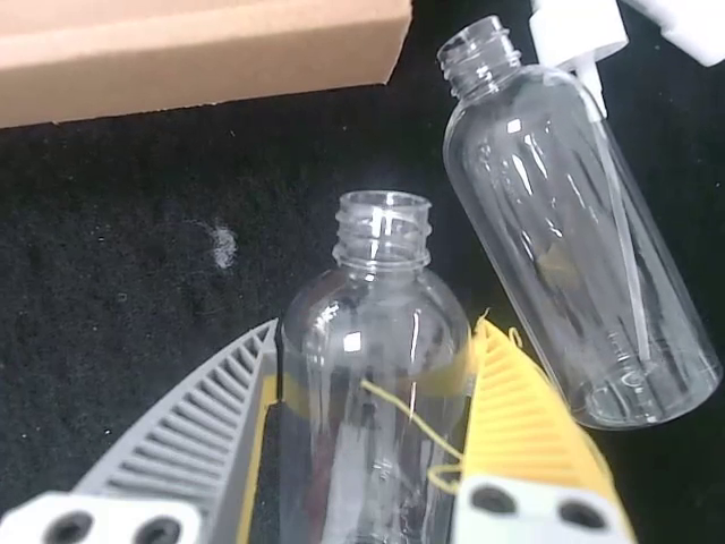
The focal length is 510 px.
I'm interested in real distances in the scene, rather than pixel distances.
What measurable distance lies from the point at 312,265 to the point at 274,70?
6.1 cm

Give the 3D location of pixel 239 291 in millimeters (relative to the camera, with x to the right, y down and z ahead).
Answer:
(-36, 9, 167)

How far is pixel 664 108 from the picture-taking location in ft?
0.535

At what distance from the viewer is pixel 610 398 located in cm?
14.1

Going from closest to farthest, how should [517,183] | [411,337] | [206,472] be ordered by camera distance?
1. [206,472]
2. [411,337]
3. [517,183]

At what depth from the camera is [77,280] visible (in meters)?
0.168

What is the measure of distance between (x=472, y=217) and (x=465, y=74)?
0.130ft

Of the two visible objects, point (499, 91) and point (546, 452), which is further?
point (499, 91)

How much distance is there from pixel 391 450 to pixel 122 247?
0.109m

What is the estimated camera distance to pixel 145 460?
0.276 feet

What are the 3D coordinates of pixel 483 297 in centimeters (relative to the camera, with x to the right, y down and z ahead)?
(4.3, 1.1, 16.7)

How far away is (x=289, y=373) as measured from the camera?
11.8cm

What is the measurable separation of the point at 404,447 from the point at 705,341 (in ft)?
0.289

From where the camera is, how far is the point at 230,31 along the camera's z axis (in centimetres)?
10.7

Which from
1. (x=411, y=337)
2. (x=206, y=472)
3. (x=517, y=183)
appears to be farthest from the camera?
(x=517, y=183)

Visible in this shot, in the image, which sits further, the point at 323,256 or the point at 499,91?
the point at 323,256

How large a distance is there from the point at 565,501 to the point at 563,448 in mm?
13

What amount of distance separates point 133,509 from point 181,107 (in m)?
0.121

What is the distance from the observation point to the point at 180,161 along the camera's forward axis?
0.165 m

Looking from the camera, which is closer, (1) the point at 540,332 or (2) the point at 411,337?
(2) the point at 411,337

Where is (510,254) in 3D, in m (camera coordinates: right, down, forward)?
(0.046, -0.003, 0.147)

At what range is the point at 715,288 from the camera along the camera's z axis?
6.55 inches

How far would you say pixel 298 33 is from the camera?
0.109 meters
